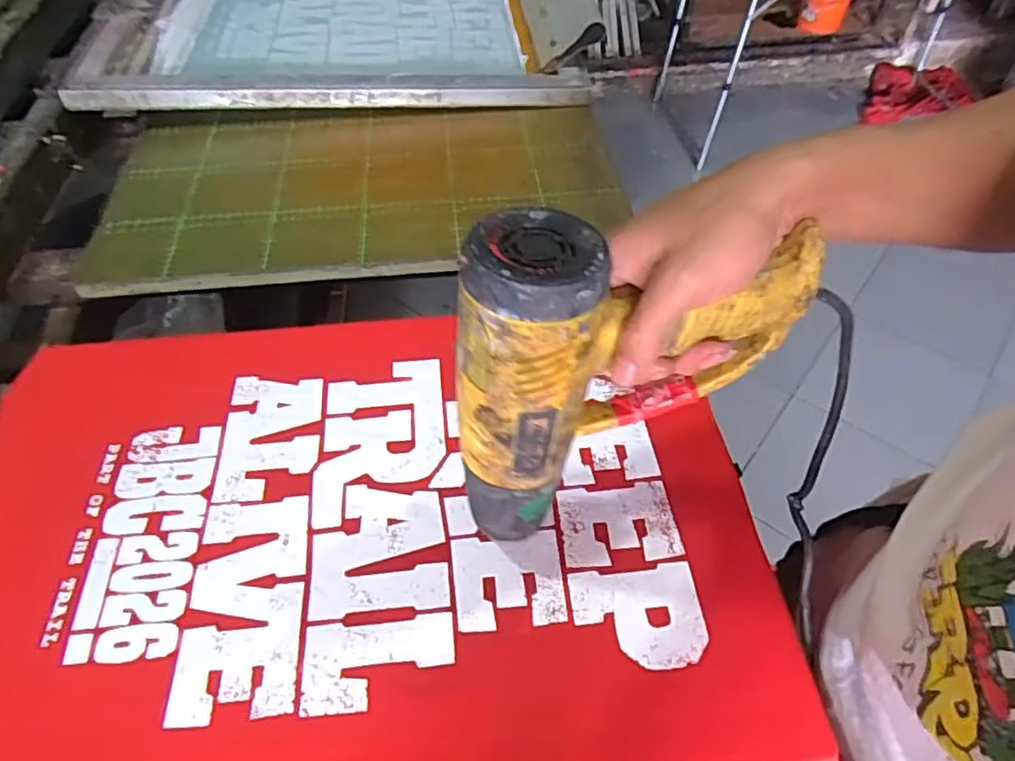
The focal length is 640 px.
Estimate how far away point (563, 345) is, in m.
0.339
